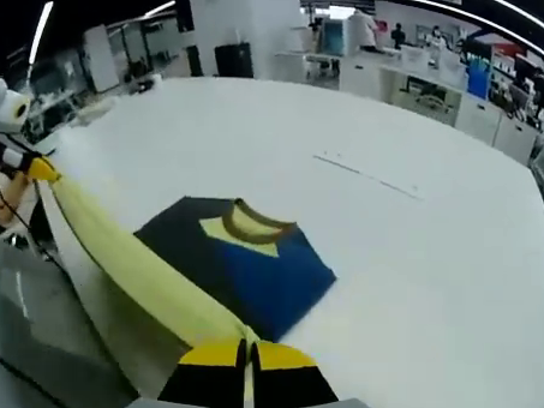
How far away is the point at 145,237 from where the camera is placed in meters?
0.41

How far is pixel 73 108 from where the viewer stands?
391.9cm

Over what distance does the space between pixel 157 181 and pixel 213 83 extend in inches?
39.38

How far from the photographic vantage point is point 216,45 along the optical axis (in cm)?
275.1

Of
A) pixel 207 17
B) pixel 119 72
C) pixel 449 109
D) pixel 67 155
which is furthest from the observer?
pixel 119 72

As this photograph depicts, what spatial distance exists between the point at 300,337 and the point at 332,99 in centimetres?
94.0

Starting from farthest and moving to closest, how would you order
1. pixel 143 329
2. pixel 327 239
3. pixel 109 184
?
pixel 109 184, pixel 327 239, pixel 143 329

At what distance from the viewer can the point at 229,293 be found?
0.33m

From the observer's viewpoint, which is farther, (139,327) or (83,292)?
(83,292)

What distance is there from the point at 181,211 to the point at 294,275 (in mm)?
247

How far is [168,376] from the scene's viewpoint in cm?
23.6

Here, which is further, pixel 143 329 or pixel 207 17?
pixel 207 17

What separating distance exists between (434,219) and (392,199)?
9.7 cm

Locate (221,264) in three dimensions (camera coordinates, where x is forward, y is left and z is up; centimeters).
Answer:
(36.4, 7.4, -8.9)

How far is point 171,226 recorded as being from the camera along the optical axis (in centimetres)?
43.1

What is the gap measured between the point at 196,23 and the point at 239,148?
3.18 meters

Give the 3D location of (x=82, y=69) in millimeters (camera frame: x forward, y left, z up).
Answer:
(4309, 4488, 3523)

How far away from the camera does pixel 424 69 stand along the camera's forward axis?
171.4 centimetres

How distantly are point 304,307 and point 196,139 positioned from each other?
0.59 metres

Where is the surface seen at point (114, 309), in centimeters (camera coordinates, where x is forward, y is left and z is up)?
(30.6, 23.6, -15.5)

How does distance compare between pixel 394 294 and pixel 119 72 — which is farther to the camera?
pixel 119 72

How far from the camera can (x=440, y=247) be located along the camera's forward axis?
0.38 metres

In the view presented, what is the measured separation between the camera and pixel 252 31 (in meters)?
2.38
